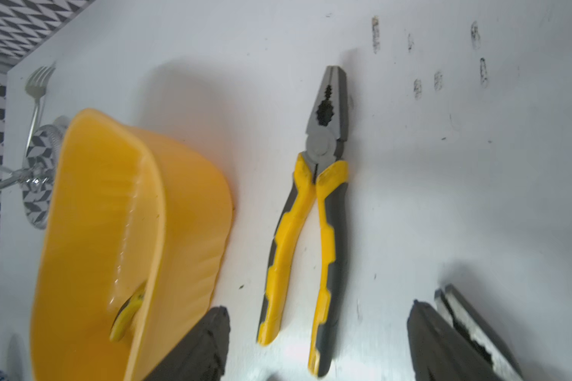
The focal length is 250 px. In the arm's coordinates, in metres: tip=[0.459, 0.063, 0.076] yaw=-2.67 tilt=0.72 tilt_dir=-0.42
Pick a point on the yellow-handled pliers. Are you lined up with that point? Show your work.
Yellow-handled pliers: pixel (322, 170)
Going straight down, the gripper lands at: (362, 262)
Offset right in the picture ~ -0.018 m
Offset up in the picture ~ 0.052 m
Picture right, in the arm's axes = (cos(yaw), sin(yaw)) = (cos(-2.67), sin(-2.67)) = (-0.891, -0.454)
Picture up, in the arm's axes = (-sin(yaw), cos(yaw)) = (0.454, -0.891)
Move = offset right * picture right + offset up * picture up = -0.018 * (-0.891, -0.454) + 0.052 * (0.454, -0.891) = (0.040, -0.038) m
New position = tip + move = (0.459, 0.063) + (0.040, -0.038) = (0.499, 0.025) m
Distance to move = sqrt(0.040**2 + (-0.038)**2) = 0.055 m
Lined up (within 0.02 m)? 0.055 >= 0.02, so no
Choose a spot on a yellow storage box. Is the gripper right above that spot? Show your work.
Yellow storage box: pixel (140, 220)
Going straight down, the gripper lands at: (362, 262)
Offset right in the picture ~ -0.237 m
Offset up in the picture ~ 0.007 m
Picture right, in the arm's axes = (cos(yaw), sin(yaw)) = (cos(-2.67), sin(-2.67)) = (-0.891, -0.454)
Picture up, in the arm's axes = (-sin(yaw), cos(yaw)) = (0.454, -0.891)
Move = offset right * picture right + offset up * picture up = -0.237 * (-0.891, -0.454) + 0.007 * (0.454, -0.891) = (0.214, 0.101) m
New position = tip + move = (0.459, 0.063) + (0.214, 0.101) = (0.673, 0.164) m
Distance to move = sqrt(0.214**2 + 0.101**2) = 0.237 m
Lined up (within 0.02 m)? 0.237 >= 0.02, so no
